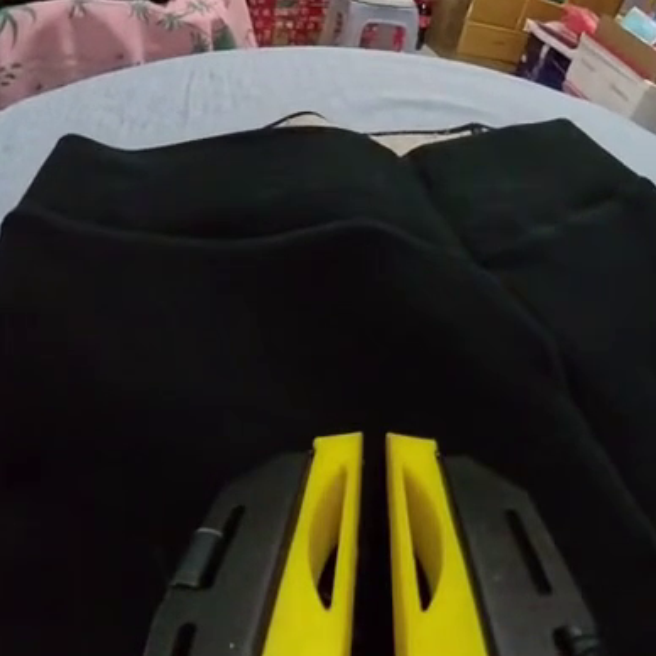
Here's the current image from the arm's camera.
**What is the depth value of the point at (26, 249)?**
Its depth is about 211 millimeters.

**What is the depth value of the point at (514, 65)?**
Its depth is about 2808 millimeters.

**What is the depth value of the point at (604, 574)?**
Its depth is about 147 millimeters.

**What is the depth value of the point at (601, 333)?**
Its depth is about 239 millimeters.

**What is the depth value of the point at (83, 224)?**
Its depth is about 226 millimeters.

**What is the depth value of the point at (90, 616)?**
Its depth is about 132 millimeters.

